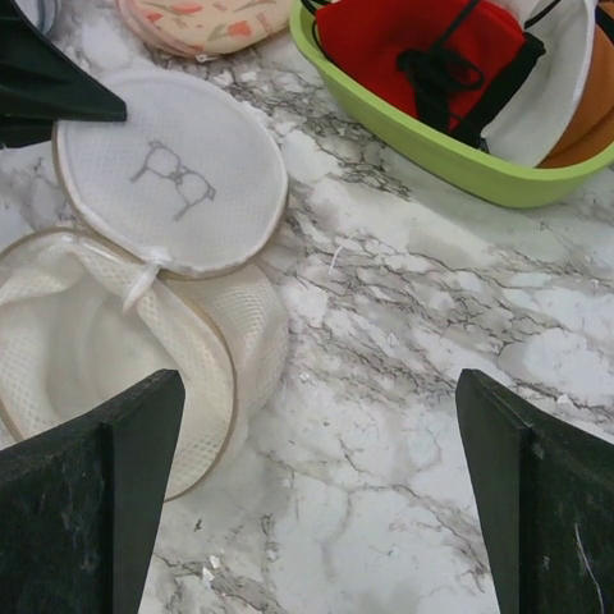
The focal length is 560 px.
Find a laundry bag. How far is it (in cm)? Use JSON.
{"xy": [120, 299], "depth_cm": 35.6}
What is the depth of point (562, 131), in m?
0.365
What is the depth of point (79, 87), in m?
0.354
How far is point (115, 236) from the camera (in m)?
0.340
